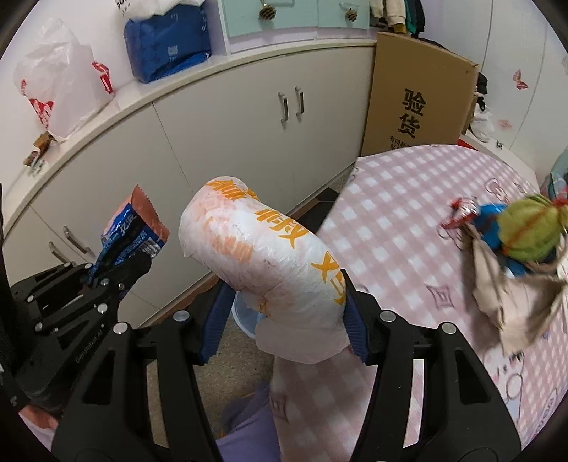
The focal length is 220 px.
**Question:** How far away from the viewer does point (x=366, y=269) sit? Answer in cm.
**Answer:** 16.2

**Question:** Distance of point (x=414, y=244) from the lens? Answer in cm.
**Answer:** 17.1

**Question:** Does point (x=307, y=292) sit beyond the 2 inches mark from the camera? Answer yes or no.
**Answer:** Yes.

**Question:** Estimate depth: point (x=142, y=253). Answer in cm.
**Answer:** 14.1

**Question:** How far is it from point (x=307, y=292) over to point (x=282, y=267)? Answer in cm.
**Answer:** 1.5

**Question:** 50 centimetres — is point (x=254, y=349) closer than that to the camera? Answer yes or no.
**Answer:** No.

